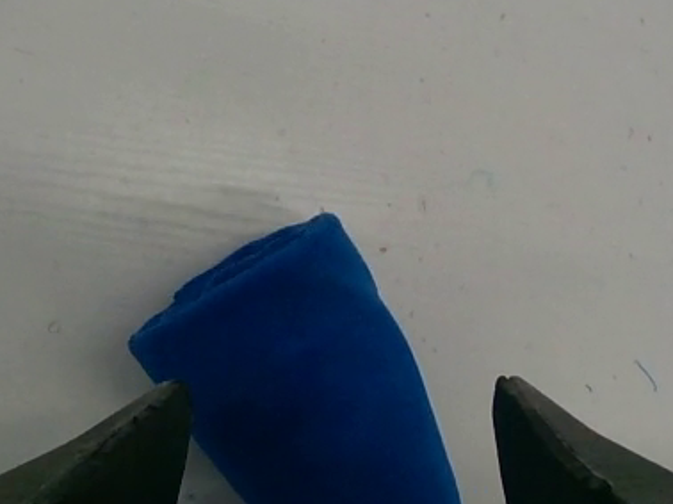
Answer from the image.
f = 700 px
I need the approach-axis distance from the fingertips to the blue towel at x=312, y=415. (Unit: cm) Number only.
3.1
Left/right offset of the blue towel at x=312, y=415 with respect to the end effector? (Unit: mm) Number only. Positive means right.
-13
